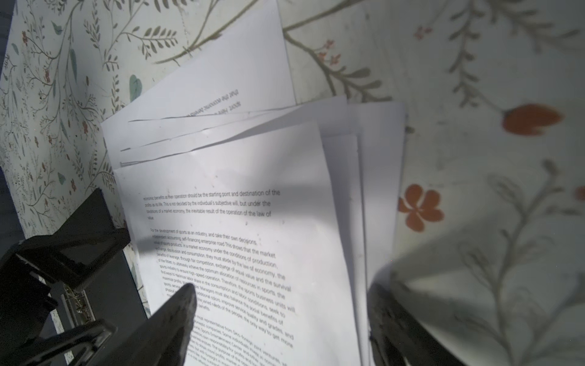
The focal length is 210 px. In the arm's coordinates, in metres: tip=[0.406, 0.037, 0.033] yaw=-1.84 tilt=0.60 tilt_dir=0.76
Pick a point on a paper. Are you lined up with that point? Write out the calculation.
Paper: pixel (263, 264)
Spot straight below the gripper: (301, 269)
Error right in the picture: about -0.026 m
Error up in the picture: about -0.005 m (measured parallel to the ground, though from here the point appears above the landing spot)
Picture right, in the arm's axes = (cos(yaw), sin(yaw)) = (cos(-1.84), sin(-1.84)) = (-0.266, -0.964)
Picture up, in the arm's axes = (-sin(yaw), cos(yaw)) = (0.964, -0.266)
Move = error right * picture right + error up * picture up = -0.026 * (-0.266, -0.964) + (-0.005) * (0.964, -0.266) = (0.002, 0.026) m
Target = tip + move = (0.406, 0.037) + (0.002, 0.026) = (0.408, 0.063) m
Distance to move = sqrt(0.002^2 + 0.026^2) = 0.026 m
Lined up (within 0.02 m)? 0.026 >= 0.02, so no
